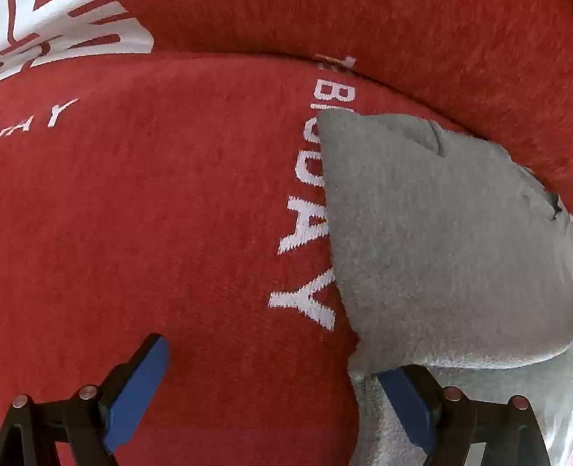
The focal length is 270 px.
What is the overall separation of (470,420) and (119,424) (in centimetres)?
10.5

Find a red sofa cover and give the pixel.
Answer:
(135,225)

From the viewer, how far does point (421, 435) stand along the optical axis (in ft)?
0.185

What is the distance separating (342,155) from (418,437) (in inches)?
5.46

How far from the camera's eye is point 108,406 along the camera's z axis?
5.3 centimetres

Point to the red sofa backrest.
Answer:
(398, 19)

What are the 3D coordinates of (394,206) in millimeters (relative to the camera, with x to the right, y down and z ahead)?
(58, -15, 138)

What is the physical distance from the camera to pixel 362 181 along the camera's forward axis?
14.3cm

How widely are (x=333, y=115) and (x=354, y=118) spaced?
1.3 centimetres

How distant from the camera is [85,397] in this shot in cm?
5.5

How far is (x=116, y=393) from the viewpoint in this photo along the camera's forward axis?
0.198ft

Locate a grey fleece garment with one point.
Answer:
(441, 243)

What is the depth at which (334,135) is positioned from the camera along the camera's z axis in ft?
0.491

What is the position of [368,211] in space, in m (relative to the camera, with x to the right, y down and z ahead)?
(0.044, -0.012, 0.139)

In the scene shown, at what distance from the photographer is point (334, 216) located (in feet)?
0.467

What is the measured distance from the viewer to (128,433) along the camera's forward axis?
0.057 metres
